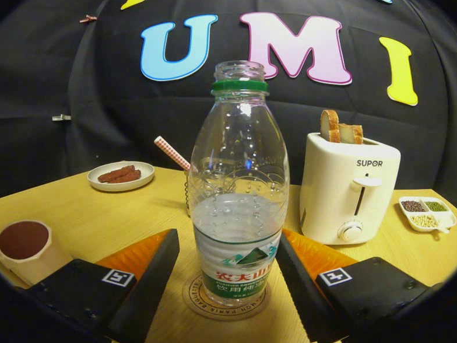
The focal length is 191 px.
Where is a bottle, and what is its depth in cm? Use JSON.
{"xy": [238, 193], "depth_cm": 9.2}
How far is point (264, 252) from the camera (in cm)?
9.8
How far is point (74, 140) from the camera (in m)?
0.768
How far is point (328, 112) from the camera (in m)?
0.278
